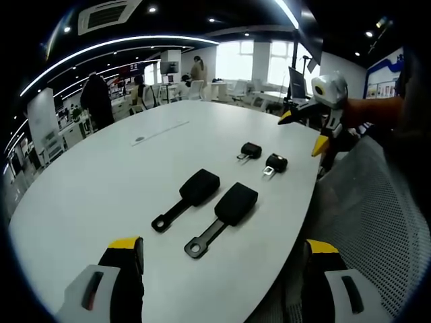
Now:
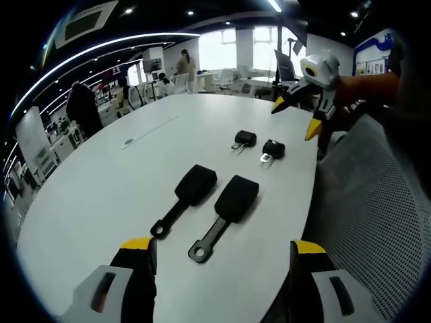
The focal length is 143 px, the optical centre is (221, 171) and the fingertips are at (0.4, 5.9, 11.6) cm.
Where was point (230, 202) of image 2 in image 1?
[229, 206]
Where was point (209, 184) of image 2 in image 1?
[212, 188]
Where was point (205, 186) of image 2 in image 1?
[207, 189]
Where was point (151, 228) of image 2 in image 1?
[152, 221]
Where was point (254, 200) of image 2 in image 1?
[252, 207]
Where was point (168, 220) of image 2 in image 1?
[169, 216]
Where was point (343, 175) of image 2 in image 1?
[341, 194]
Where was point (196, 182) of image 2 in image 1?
[200, 185]
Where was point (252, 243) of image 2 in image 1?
[246, 246]
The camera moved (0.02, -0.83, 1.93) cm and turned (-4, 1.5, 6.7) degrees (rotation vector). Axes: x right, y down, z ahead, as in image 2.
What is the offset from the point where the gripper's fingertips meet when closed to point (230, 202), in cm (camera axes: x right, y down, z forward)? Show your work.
Same point in image 1: (229, 206)
Lens distortion: small
Without the rotation = (229, 206) rotated by (4, -1.5, -6.7) degrees = (229, 195)
Disparity in y = 195 − 202 = -7 px, too small to triangulate
Depth by eye ≈ 21.4 cm
Right of the camera ≈ 1.3 cm
Down from the camera ≈ 4.8 cm
Offset = (right, down, depth) − fingertips = (1.3, 4.8, 21.4) − (0.4, 5.9, 11.6) = (0.9, -1.1, 9.8) cm
Is that point where the fingertips would close? no
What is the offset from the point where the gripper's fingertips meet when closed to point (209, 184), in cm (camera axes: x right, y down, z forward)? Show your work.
Same point in image 1: (212, 188)
Lens distortion: small
Without the rotation = (212, 188) rotated by (4, -1.5, -6.7) degrees = (210, 179)
Disparity in y = 179 − 184 = -5 px, too small to triangulate
Depth by eye ≈ 26.3 cm
Right of the camera = (x − centre x) × depth ÷ focal length = (209 − 221) × 26.3 ÷ 143 = -2.2 cm
Down from the camera = (y − centre y) × depth ÷ focal length = (184 − 171) × 26.3 ÷ 143 = 2.4 cm
Offset = (right, down, depth) − fingertips = (-2.2, 2.4, 26.3) − (0.4, 5.9, 11.6) = (-2.6, -3.5, 14.7) cm
Is that point where the fingertips would close? no
